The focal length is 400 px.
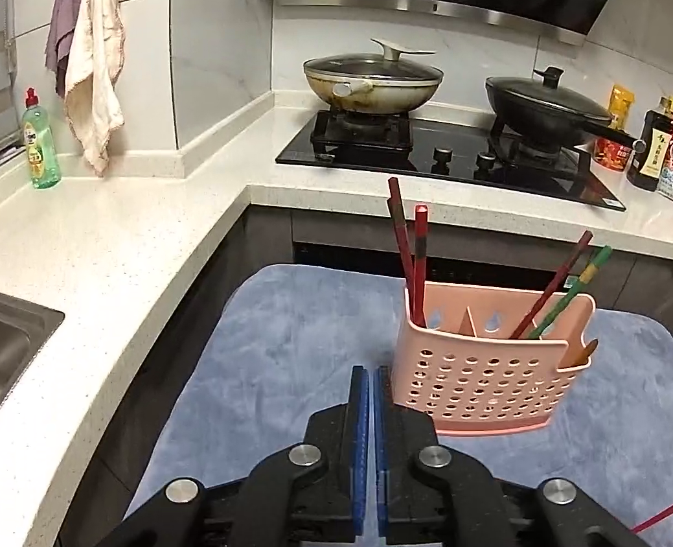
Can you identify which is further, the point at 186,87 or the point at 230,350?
the point at 186,87

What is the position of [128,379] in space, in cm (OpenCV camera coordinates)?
(-22.5, 11.2, 37.6)

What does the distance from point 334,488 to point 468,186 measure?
0.73m

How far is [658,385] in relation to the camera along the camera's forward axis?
15.82 inches

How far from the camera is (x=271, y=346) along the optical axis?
1.519ft

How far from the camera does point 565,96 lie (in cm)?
70.7

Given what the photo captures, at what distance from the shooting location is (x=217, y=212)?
23.73 inches

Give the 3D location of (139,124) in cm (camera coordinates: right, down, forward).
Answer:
(-38.0, -28.0, 65.6)

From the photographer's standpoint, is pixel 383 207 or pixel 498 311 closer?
pixel 498 311

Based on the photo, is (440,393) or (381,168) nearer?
(440,393)

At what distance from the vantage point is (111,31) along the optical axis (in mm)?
540

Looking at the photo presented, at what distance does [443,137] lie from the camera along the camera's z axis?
947 mm

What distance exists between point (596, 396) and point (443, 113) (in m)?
0.93

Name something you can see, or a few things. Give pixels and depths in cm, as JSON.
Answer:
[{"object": "blue-grey mat", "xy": [273, 345], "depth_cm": 46.3}, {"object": "soap bottle", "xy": [40, 144], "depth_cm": 64.9}, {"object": "pink perforated basket", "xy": [490, 371], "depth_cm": 31.2}]

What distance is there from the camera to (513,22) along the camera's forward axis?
2.800ft

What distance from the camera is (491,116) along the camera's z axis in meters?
1.06

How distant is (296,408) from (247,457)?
7.5 cm

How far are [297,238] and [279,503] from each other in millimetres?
702
